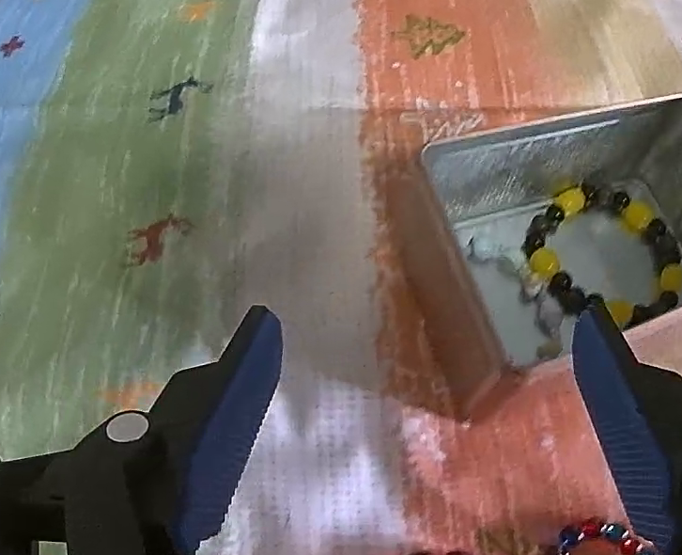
From the lens, the point at (33, 381) is about 22.7 centimetres away.
The distance between the lens and the point at (275, 242) is 26.0 centimetres.
The point at (237, 359) lies at a distance from the point at (457, 523) of about 14.6 centimetres.
Along the camera's viewing axis, the point at (121, 245) is 25.8 centimetres out.
From the camera's viewpoint, the farther of the point at (591, 181) and the point at (457, 523) is the point at (591, 181).
Along the camera's viewing axis, the point at (237, 359) is 10.7 centimetres out.
